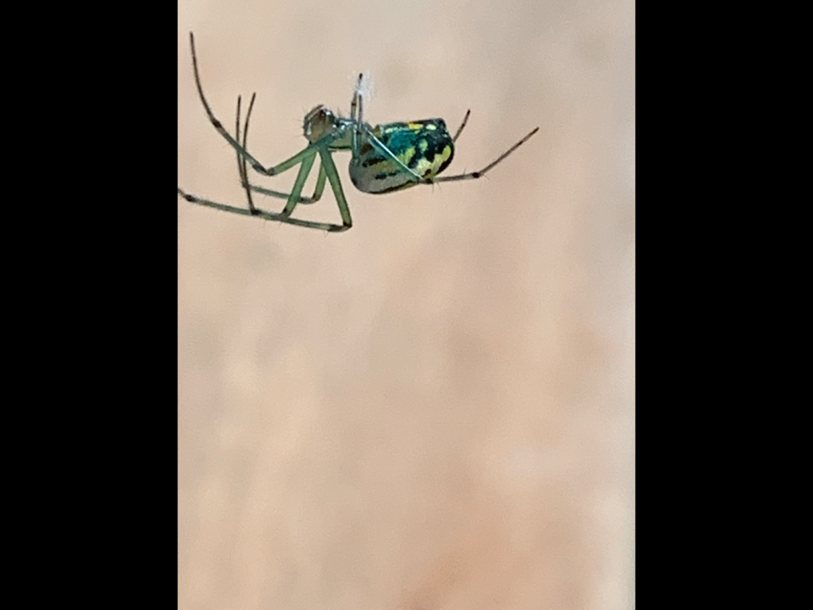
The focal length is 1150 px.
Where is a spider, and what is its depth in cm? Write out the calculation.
Position in the image: (368, 156)
Edges: (178, 188), (536, 129)
Span in the image = sqrt((536 - 178)^2 + (188 - 129)^2) = 363 px
Real span ≈ 1.6 cm
Depth = focal length * real span / span in the image = 1150 * 1.6 / 363 = 5.1 cm
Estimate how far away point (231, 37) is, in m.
0.07
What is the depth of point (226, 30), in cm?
7.0
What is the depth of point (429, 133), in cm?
4.9
